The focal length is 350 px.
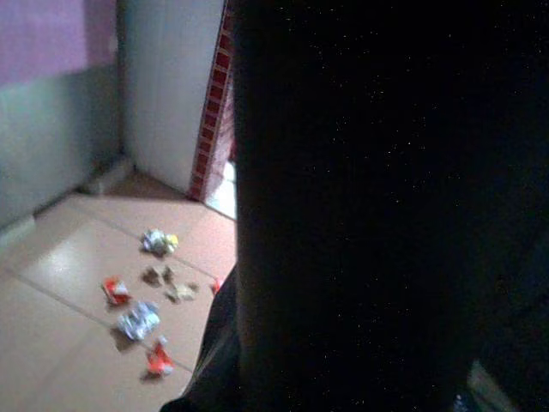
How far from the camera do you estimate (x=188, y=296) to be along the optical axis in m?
0.969

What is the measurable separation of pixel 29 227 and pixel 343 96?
1148 millimetres

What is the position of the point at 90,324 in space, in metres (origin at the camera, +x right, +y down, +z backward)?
(-0.443, 0.304, -0.843)

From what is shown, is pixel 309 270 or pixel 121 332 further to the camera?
pixel 121 332

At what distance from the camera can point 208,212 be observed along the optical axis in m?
1.243

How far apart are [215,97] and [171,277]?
54.4 centimetres

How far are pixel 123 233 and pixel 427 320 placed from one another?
111.8cm

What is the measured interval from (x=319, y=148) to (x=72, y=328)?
3.160 ft

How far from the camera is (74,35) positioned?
836mm

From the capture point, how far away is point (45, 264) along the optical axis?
92.3 centimetres

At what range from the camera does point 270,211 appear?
0.199 feet

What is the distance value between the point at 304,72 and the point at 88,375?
91.6 centimetres

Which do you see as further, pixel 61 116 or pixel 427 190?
pixel 61 116

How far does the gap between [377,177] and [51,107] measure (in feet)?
3.344

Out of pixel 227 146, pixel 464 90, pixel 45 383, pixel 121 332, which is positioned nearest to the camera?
pixel 464 90

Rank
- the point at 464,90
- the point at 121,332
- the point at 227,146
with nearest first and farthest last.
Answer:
the point at 464,90, the point at 121,332, the point at 227,146

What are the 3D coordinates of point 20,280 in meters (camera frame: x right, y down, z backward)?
(-0.634, 0.204, -0.875)

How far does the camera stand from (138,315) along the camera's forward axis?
0.878 m

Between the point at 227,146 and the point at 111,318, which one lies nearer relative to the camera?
the point at 111,318

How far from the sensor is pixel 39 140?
2.870 feet

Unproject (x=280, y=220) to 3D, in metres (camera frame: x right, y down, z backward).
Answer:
(0.001, 0.004, -0.060)

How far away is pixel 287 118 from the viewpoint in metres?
0.055

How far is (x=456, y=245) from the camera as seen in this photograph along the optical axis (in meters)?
0.055
